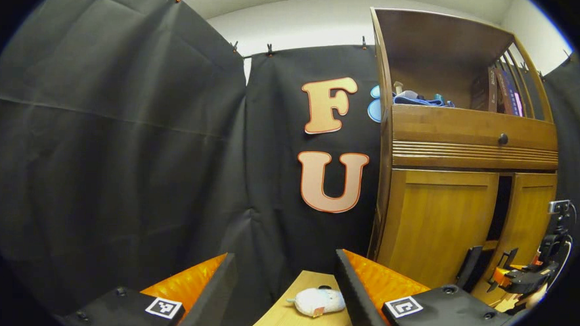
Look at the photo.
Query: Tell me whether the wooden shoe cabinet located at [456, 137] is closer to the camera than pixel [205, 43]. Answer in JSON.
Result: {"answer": true}
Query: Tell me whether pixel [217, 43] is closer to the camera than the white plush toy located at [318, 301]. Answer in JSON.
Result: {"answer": false}
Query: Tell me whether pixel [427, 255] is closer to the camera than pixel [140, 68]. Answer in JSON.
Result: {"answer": true}
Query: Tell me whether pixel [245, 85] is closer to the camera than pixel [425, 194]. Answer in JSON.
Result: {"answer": false}
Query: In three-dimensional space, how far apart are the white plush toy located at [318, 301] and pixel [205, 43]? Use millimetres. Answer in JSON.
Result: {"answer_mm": 1241}
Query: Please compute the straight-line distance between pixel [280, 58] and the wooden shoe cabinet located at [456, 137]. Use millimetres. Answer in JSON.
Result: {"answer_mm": 1094}
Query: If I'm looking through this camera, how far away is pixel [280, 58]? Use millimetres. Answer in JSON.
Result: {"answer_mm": 1123}
